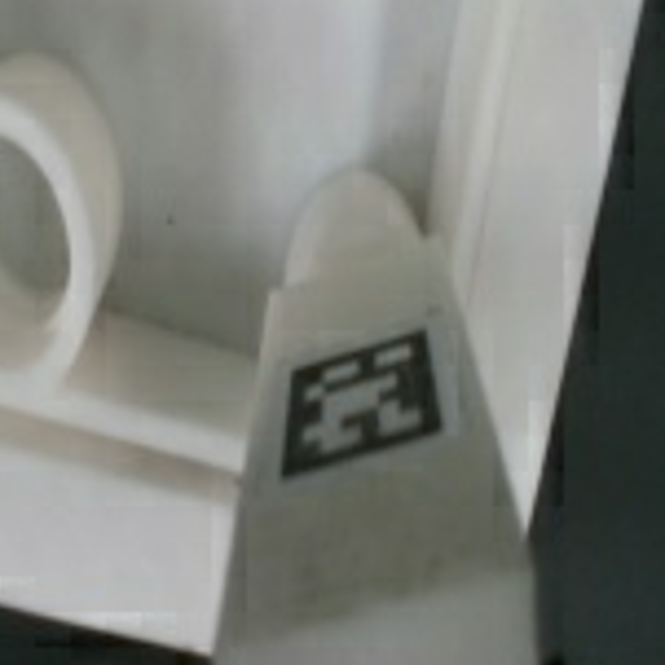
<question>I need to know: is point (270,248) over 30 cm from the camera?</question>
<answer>no</answer>
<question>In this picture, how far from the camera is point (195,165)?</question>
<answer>15.3 cm</answer>
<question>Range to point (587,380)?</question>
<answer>17.1 cm</answer>
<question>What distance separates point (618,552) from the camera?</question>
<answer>18.2 cm</answer>
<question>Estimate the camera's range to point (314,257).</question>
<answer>14.3 cm</answer>
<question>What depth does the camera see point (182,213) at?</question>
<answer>15.5 cm</answer>
